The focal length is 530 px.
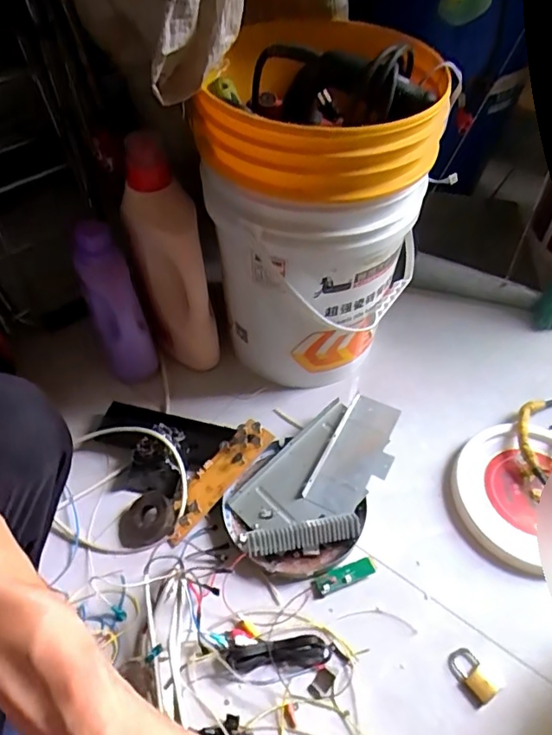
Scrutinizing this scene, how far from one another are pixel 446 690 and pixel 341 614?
0.145 m

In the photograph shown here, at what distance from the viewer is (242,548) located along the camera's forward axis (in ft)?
2.361

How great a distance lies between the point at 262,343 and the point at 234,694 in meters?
0.484

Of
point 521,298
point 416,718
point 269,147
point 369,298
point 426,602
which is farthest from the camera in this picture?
point 521,298

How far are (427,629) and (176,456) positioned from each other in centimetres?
40.8

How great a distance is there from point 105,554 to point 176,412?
0.241 m

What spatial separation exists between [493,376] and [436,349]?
115 mm

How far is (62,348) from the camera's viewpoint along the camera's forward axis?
85.9cm

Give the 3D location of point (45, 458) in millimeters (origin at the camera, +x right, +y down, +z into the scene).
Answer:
(-158, 63, 364)

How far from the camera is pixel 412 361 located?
3.123 feet

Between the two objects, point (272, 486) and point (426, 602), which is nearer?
point (426, 602)

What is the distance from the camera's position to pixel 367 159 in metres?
0.564

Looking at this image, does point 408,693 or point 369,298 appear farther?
point 369,298

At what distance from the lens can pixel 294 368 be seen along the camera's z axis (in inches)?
34.85

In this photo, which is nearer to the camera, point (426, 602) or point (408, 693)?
point (408, 693)

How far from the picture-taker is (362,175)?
1.899 feet

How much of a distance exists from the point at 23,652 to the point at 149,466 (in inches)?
21.38

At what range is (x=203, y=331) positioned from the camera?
86.9cm

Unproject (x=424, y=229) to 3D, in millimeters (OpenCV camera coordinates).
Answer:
(347, -323, 1238)

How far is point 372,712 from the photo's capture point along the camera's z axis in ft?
2.007

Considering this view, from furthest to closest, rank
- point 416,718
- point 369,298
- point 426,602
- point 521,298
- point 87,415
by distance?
point 521,298 > point 87,415 > point 369,298 > point 426,602 > point 416,718

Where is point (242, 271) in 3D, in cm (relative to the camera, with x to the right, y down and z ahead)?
(-4.7, -13.5, 74.6)

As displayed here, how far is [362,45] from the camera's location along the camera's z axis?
0.752 m
